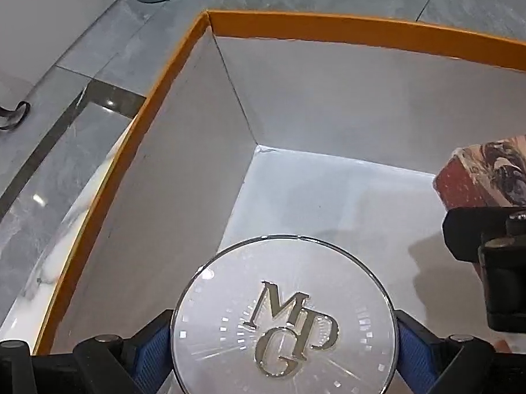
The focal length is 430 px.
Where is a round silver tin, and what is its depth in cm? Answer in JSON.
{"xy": [284, 345], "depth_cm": 12.2}
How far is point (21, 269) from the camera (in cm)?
75.8
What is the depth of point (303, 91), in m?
0.222
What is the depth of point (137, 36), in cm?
100.2
